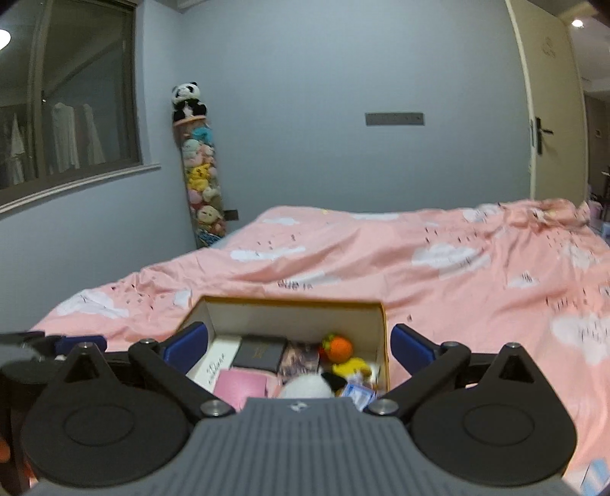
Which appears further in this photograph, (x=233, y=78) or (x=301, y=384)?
(x=233, y=78)

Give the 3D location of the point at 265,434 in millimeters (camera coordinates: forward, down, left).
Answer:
(48, 35, 7)

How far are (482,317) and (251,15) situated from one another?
7.818ft

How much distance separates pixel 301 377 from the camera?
344mm

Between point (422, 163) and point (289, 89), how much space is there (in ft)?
3.471

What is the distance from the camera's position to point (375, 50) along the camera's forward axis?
1546mm

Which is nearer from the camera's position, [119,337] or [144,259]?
[119,337]

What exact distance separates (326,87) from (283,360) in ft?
6.134

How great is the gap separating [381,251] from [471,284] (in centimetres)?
23.4

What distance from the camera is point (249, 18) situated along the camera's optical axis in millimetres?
1591

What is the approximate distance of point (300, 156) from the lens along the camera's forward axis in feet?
6.360

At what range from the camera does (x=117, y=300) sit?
1.907ft

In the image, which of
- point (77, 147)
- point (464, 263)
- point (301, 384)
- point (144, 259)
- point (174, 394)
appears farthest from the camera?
point (144, 259)

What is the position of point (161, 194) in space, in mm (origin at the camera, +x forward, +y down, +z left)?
(1787, -438, 962)

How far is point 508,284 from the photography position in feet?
1.721

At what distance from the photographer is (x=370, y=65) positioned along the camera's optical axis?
1.598 m

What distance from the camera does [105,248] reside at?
133.8 cm

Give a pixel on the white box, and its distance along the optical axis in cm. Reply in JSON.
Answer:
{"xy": [211, 368], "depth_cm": 41.7}
